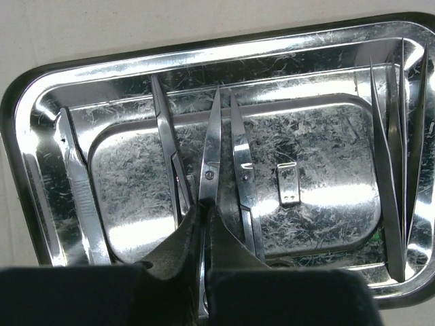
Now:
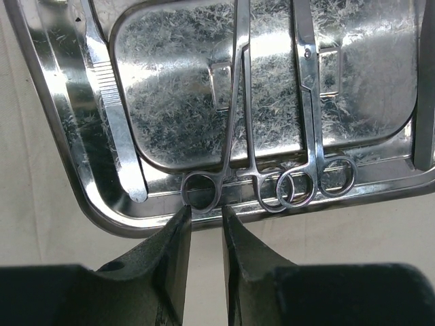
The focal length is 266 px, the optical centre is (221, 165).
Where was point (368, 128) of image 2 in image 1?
[334, 235]
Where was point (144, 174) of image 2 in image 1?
hidden
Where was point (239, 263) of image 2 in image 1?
on the gripper
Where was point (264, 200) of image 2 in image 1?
hidden
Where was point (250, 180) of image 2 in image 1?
hidden
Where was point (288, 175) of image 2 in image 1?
hidden
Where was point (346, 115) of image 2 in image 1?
[309, 223]
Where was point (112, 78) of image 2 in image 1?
[88, 187]
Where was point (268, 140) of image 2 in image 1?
hidden
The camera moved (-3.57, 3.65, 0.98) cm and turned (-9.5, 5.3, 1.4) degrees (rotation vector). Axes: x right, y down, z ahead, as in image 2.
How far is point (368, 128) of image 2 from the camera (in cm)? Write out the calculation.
Match in image 1: (334, 235)
Lens distortion: small
With the camera's turn undone = (334, 235) rotated by (9.5, -5.3, -1.4) degrees = (304, 186)
Parallax in x = 304 - 368 = -64 px
Pixels from centre = 304 - 221 = 83 px
Depth = (focal length * move right - pixels from centre * move ahead) / parallax = (266 * (-3.57) - 83 * 0.98) / (-64) = (-949.62 - 81.34) / (-64) = -1030.96 / (-64) = 16.1 cm
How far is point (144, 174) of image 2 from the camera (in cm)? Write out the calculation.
Match in image 1: hidden, so can't triangulate
Estimated depth: about 16.2 cm
